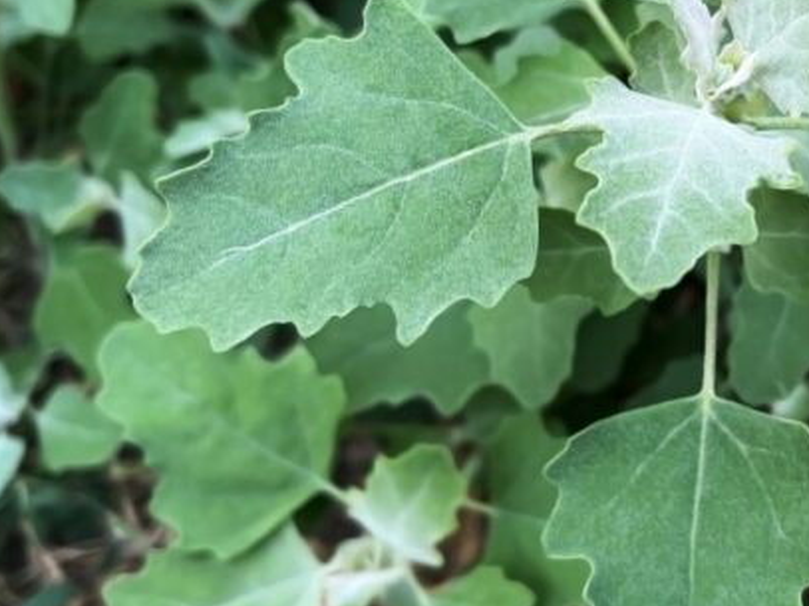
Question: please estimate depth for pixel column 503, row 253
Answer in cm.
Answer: Pixel column 503, row 253 sits about 23.6 cm away.

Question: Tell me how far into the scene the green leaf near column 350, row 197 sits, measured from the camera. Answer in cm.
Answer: Approximately 23.5 cm.

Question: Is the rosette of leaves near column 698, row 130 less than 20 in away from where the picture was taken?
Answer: yep

